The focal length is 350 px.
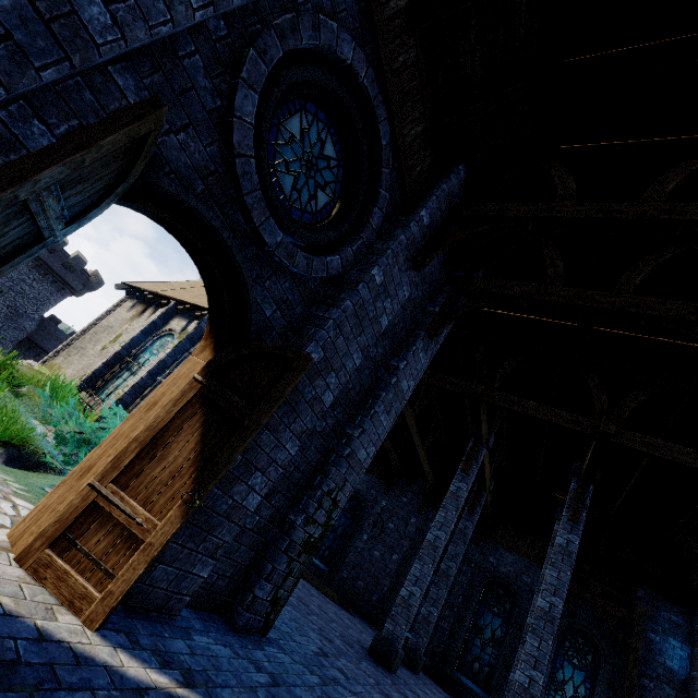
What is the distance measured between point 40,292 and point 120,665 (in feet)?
151

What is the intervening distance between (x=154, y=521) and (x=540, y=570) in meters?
17.8

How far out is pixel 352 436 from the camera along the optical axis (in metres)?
5.54

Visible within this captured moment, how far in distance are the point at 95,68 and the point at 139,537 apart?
3.37m

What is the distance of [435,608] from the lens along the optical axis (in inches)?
489

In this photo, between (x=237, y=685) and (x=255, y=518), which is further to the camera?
(x=255, y=518)

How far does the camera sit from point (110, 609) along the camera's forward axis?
2520mm

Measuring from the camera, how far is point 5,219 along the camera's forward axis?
1842mm

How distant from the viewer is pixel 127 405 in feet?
42.2

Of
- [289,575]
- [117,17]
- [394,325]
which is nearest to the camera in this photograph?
[117,17]

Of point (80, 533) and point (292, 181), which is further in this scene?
point (292, 181)

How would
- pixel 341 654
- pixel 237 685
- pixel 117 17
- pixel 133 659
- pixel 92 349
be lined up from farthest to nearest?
1. pixel 92 349
2. pixel 341 654
3. pixel 237 685
4. pixel 133 659
5. pixel 117 17

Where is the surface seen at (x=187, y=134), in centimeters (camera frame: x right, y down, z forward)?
(-132, -175, 284)

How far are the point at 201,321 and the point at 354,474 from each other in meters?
11.2

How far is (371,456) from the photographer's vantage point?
6004 millimetres

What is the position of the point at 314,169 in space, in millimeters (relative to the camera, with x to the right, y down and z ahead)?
(-421, -2199, 4277)

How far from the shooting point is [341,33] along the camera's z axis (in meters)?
3.68

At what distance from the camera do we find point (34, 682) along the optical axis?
1.81m

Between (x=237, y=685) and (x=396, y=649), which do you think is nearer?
(x=237, y=685)

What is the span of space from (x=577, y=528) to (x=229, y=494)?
1002 centimetres

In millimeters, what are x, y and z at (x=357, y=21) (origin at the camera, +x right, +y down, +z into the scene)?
(93, -3725, 3967)

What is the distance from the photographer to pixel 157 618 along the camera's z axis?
3.26m

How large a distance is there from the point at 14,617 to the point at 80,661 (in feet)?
1.55
